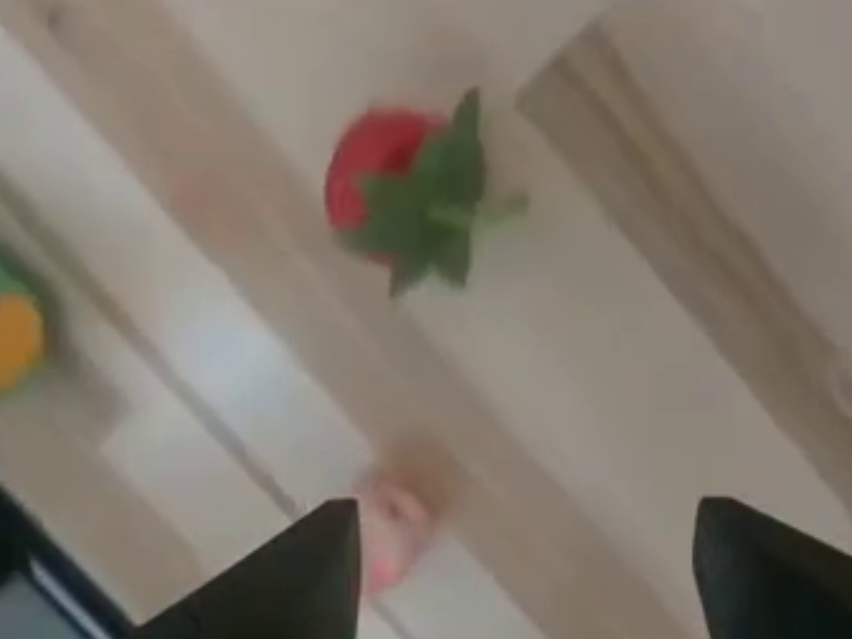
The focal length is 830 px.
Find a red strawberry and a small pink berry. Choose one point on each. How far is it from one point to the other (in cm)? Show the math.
Red strawberry: at (406, 191), depth ≈ 16.5 cm
Small pink berry: at (389, 536), depth ≈ 23.2 cm
Offset across the image ≈ 8.1 cm
Depth offset = 23.2 - 16.5 = 6.7 cm
Distance = √(offset across the image² + depth offset²) = √(8.1² + 6.7²) = 10.5 cm
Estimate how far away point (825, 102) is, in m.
0.155
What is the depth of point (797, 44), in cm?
15.3
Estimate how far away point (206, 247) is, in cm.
21.9
